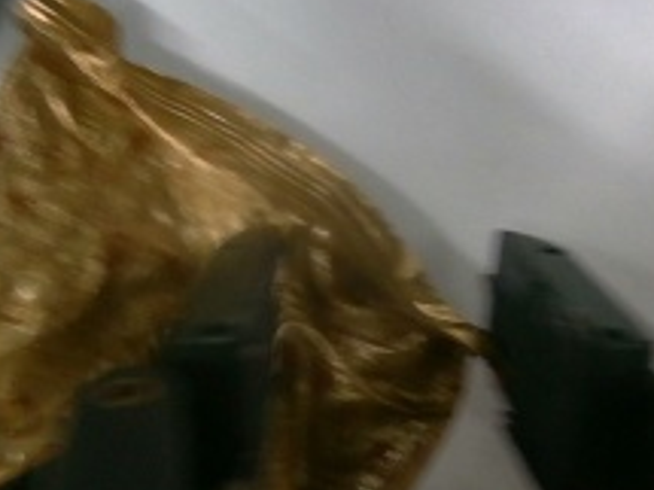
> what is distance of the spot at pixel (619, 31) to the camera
The depth is 11.4 cm.
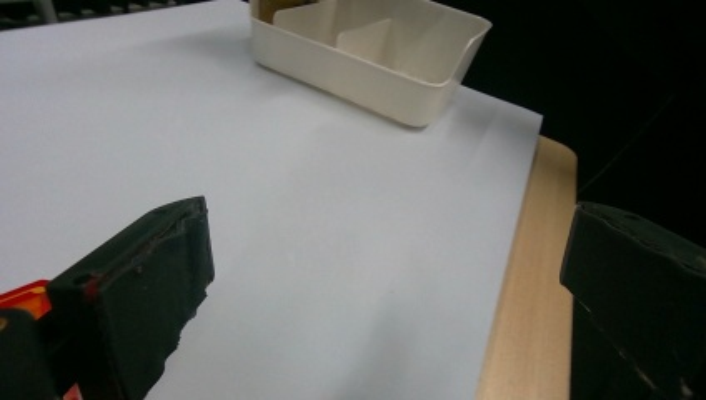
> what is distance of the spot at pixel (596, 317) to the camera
The depth is 7.7 cm.
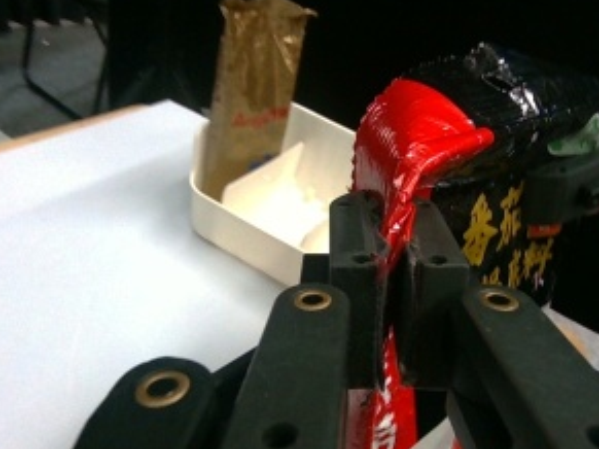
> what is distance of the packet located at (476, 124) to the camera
The depth is 10.8 cm.
